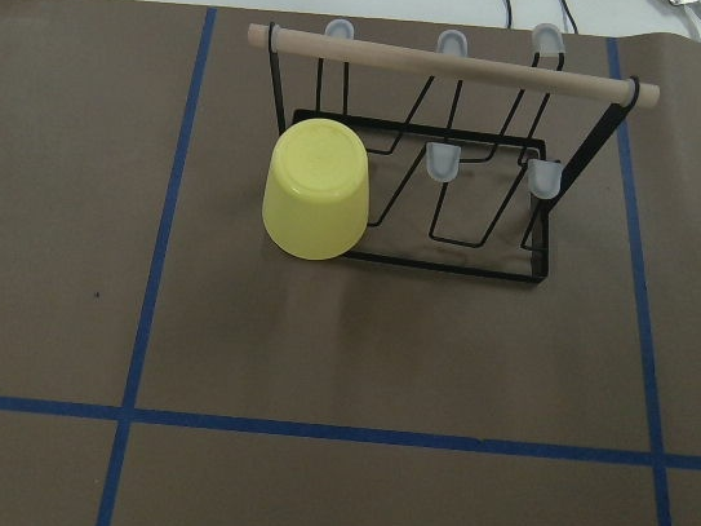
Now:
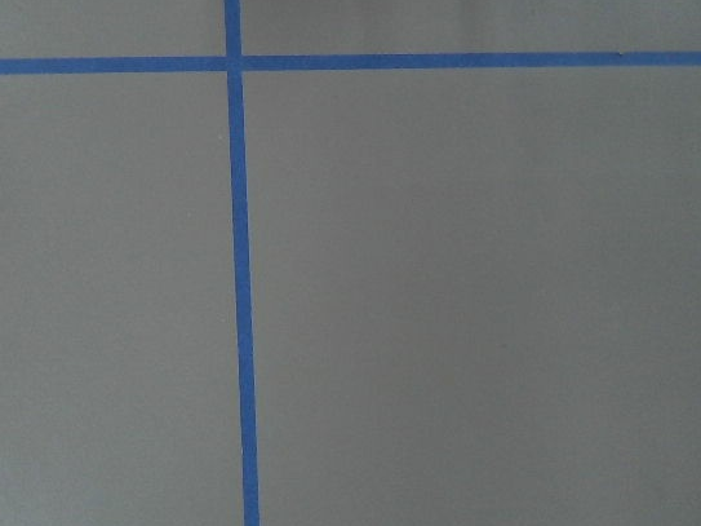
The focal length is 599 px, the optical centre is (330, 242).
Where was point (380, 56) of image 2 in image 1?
[254, 420]
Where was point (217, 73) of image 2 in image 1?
[109, 421]
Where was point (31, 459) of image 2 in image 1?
out of view
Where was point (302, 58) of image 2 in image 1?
[186, 416]
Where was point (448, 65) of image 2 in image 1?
[315, 435]
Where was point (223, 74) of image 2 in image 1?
[115, 423]
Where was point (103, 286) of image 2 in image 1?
out of view
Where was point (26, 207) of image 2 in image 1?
out of view
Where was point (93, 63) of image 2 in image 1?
[8, 402]
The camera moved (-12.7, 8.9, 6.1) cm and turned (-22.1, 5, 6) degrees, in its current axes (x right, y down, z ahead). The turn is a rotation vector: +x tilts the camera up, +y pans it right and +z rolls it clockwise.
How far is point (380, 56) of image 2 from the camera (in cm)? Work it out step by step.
Same point in image 1: (254, 420)
Lens distortion: small
Corrected for the turn = (254, 420) rotated by (22.1, -5, -6) degrees = (210, 194)
Parallax in x = 210 - 380 = -170 px
Pixels from centre = 210 - 330 = -120 px
Depth = (focal length × move right - pixels from centre × move ahead) / parallax = (599 × (-12.7) - (-120) × 6.1) / (-170) = (-7607.3 - (-732)) / (-170) = -6875.3 / (-170) = 40.4 cm
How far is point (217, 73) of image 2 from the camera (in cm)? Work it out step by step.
Same point in image 1: (109, 421)
Lens distortion: small
Corrected for the turn = (109, 421) rotated by (22.1, -5, -6) degrees = (67, 211)
Parallax in x = 67 - 217 = -150 px
Pixels from centre = 67 - 330 = -263 px
Depth = (focal length × move right - pixels from centre × move ahead) / parallax = (599 × (-12.7) - (-263) × 6.1) / (-150) = (-7607.3 - (-1604.3)) / (-150) = -6003 / (-150) = 40.0 cm
